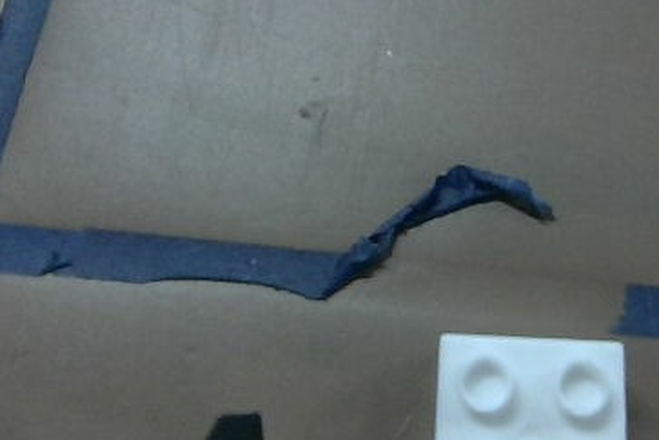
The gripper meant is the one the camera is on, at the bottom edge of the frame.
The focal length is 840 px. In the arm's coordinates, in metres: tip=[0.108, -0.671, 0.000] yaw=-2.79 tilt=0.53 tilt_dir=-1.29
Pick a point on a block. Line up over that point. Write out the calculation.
Block: pixel (531, 437)
Where the gripper would land: (516, 431)
Offset right in the image: about 0.000 m
Offset up in the image: about -0.002 m
Image right, in the arm's axes = (cos(yaw), sin(yaw)) = (cos(-2.79), sin(-2.79)) = (-0.939, -0.344)
Image up, in the arm's axes = (-sin(yaw), cos(yaw)) = (0.344, -0.939)
Move = offset right * image right + offset up * image up = 0.000 * (-0.939, -0.344) + (-0.002) * (0.344, -0.939) = (-0.001, 0.002) m
Goal = tip + move = (0.108, -0.671) + (-0.001, 0.002) = (0.107, -0.669) m
Distance to move = sqrt((-0.001)^2 + 0.002^2) = 0.002 m
Lined up to begin with (within 0.02 m)? 0.002 < 0.02, so yes
